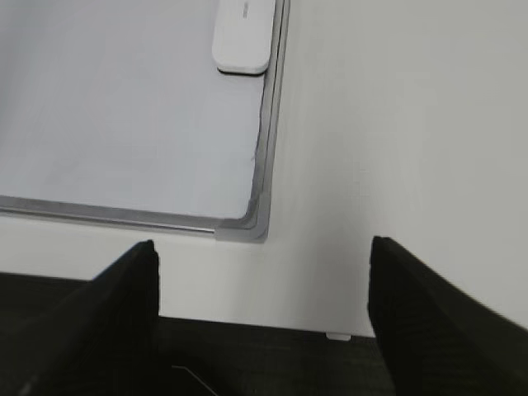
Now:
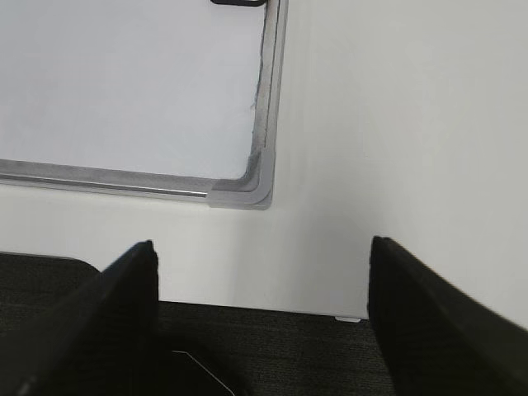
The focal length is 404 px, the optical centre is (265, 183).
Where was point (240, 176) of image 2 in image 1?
[242, 216]
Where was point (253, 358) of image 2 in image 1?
[248, 375]
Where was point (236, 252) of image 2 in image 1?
[237, 279]
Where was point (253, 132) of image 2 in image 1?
[253, 180]
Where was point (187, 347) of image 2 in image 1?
[185, 364]
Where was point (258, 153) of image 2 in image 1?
[257, 197]
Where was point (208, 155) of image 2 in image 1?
[215, 198]
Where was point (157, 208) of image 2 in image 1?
[173, 242]
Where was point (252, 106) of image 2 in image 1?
[252, 159]
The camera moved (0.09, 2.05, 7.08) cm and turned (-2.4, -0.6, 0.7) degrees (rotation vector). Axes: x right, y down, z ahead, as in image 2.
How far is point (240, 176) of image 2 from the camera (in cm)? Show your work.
In image 1: (242, 216)
Lens distortion: small
Without the rotation = (242, 216) rotated by (2.4, 0.6, -0.7) degrees = (247, 199)
Disparity in y = 199 - 176 = 23 px
Pixels from centre = 199 - 183 = 16 px
Depth = (focal length * move down - pixels from centre * move ahead) / disparity = (404 * 2.05 - 16 * 7.08) / 23 = (828.2 - 113.28) / 23 = 714.92 / 23 = 31.1 cm
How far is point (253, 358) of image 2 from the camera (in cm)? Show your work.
In image 1: (248, 375)
Lens distortion: small
Without the rotation = (248, 375) rotated by (2.4, 0.6, -0.7) degrees = (255, 355)
Disparity in y = 355 - 358 = -3 px, too small to triangulate
Depth: about 92.2 cm
